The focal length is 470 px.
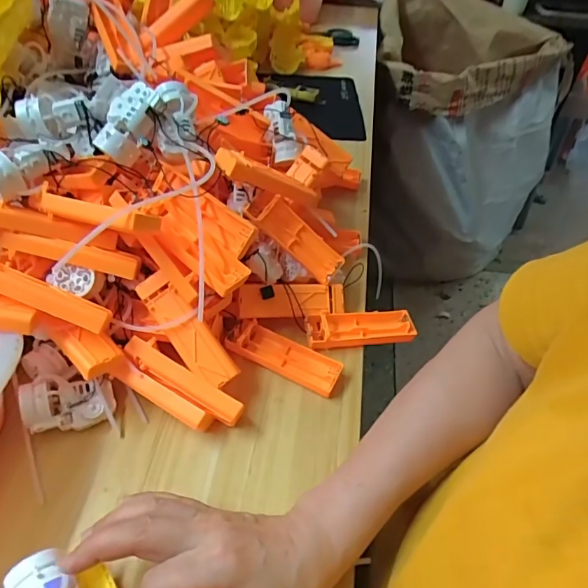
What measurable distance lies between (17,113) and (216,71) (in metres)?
0.208

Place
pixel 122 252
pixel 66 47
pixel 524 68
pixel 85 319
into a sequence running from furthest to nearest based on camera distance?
1. pixel 524 68
2. pixel 66 47
3. pixel 122 252
4. pixel 85 319

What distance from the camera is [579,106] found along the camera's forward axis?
139.2cm

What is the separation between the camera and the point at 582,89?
52.67 inches

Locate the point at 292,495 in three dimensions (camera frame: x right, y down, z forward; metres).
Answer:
(-0.001, 0.157, 0.364)

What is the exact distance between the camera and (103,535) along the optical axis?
275 millimetres

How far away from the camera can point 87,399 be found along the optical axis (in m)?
0.384

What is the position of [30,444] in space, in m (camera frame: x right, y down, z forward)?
(-0.210, 0.119, 0.372)

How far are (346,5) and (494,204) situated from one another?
65.6cm

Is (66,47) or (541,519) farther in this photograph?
(66,47)

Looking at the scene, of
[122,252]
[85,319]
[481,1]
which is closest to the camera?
[85,319]

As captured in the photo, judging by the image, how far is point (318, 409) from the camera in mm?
413

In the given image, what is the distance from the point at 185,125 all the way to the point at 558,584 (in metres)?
0.404

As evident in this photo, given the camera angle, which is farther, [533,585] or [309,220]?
[309,220]

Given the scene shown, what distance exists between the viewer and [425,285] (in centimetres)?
149.8

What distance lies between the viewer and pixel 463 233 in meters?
1.320

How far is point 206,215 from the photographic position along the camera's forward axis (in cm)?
40.7

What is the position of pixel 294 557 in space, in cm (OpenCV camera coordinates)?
(0.0, 16.0, 28.3)

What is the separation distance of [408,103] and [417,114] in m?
0.039

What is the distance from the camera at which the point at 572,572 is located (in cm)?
18.5

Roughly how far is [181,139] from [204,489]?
288 millimetres

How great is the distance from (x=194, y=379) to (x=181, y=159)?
19.0 cm
